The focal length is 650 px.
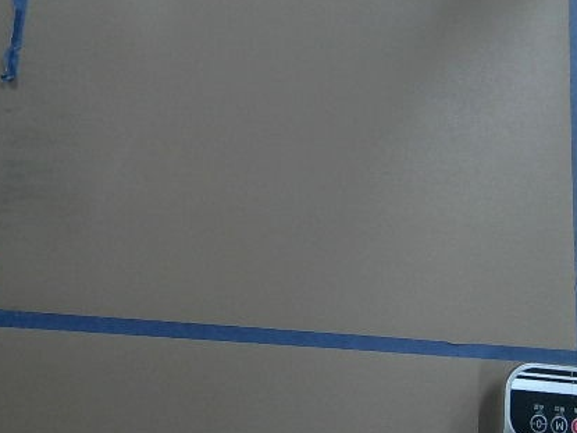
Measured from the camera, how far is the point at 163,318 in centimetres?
40.6

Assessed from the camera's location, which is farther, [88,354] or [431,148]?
[431,148]

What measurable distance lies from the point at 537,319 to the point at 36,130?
1.159 ft

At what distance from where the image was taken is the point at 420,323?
42.5 cm

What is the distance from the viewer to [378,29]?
0.472 m

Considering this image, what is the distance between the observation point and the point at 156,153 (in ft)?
1.410

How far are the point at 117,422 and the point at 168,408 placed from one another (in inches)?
1.20

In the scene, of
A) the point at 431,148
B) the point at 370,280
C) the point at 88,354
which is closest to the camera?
the point at 88,354

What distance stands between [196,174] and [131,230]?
5.5 centimetres

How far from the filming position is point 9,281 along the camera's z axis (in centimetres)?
39.9

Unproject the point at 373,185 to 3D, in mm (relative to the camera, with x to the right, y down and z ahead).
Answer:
(58, -21, 444)

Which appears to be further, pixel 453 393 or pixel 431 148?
pixel 431 148

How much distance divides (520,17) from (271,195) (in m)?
0.239

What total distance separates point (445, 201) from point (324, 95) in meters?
0.112

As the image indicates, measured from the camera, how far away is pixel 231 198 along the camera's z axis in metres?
0.429

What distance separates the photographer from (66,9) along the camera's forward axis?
445mm

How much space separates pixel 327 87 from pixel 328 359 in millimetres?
187

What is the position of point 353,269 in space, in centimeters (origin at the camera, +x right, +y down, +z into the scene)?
(4.4, 3.5, 42.8)

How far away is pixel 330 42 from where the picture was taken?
465 mm

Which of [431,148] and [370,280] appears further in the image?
[431,148]

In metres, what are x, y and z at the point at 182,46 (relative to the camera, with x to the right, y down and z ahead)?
(-0.070, -0.113, 0.450)

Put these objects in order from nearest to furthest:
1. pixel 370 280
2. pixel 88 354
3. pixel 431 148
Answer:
pixel 88 354
pixel 370 280
pixel 431 148

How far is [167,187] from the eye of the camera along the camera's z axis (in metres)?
0.426
